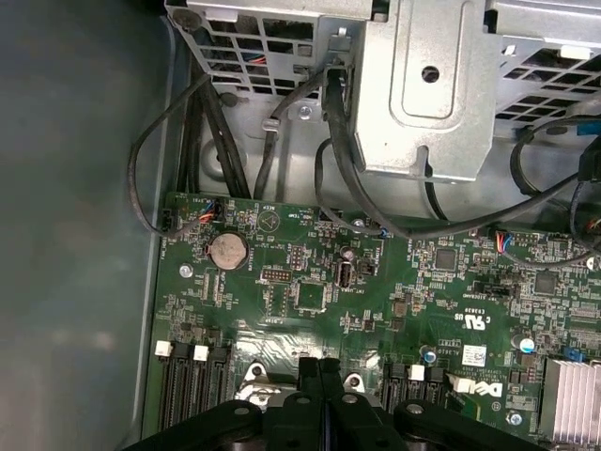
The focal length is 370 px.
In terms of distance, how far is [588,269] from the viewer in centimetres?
21.0

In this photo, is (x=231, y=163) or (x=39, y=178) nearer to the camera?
(x=39, y=178)

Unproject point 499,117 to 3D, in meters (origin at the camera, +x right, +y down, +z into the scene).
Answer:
(0.116, -0.064, 0.213)

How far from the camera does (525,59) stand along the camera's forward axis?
146mm

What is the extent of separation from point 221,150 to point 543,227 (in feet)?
0.65

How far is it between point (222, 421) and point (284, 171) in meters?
0.15

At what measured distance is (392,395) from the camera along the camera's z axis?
20.2 cm

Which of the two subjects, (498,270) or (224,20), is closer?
(224,20)

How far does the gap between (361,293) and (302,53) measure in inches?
5.05

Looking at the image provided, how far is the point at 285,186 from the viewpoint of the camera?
227 millimetres

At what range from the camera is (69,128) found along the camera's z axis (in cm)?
12.4

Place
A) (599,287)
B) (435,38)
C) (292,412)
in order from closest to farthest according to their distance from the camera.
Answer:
(292,412) < (435,38) < (599,287)

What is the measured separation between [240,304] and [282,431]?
0.12 meters

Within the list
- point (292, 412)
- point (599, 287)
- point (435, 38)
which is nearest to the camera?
point (292, 412)

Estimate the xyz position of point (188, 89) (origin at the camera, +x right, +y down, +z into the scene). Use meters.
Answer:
(-0.057, -0.073, 0.194)

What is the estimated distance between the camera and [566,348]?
207mm

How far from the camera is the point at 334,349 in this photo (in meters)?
0.21

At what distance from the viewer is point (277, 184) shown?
227mm

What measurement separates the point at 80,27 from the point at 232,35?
2.20 inches

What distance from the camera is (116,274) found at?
171mm

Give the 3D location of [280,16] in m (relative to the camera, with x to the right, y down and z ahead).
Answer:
(-0.007, -0.078, 0.136)

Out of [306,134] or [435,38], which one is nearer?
[435,38]

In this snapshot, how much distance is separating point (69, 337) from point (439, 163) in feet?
0.49
